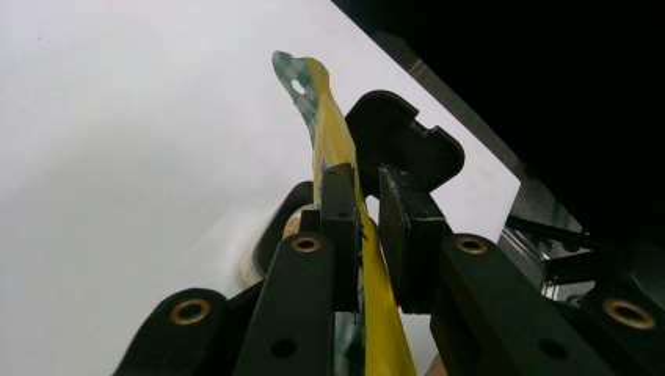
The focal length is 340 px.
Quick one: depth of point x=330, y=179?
Roughly 0.103 m.
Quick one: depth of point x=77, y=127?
Roughly 0.262 m.
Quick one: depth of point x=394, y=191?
Roughly 0.095 m.
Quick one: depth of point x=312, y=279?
Roughly 0.063 m.
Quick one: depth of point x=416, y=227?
Roughly 0.079 m.
